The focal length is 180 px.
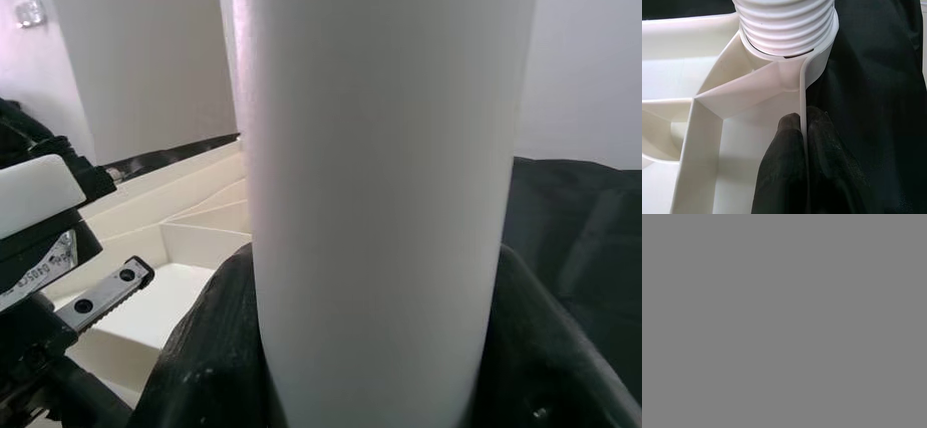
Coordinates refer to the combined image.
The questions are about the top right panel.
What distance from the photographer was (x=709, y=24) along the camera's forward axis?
14.5 cm

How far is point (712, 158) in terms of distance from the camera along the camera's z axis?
13.1cm

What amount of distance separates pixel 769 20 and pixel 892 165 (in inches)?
5.06

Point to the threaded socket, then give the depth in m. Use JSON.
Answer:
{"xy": [787, 27], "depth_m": 0.089}

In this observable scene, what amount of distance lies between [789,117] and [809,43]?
0.044 meters

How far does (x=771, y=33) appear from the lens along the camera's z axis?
0.094 meters

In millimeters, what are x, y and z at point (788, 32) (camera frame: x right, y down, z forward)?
(1, -38, 92)

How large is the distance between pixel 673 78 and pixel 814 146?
173 mm

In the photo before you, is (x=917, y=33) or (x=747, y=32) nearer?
(x=747, y=32)

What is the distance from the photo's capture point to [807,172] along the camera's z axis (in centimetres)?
6.4

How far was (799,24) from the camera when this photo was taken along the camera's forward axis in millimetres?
88

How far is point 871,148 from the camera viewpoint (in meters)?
0.137

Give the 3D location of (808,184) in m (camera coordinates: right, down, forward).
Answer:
(0.008, 0.027, 0.062)

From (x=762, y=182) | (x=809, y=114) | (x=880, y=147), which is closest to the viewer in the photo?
(x=762, y=182)

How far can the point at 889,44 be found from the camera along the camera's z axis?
0.169 m

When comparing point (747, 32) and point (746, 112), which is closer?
point (747, 32)

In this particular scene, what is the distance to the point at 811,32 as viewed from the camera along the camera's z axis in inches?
3.69

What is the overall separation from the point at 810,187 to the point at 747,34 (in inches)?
3.45
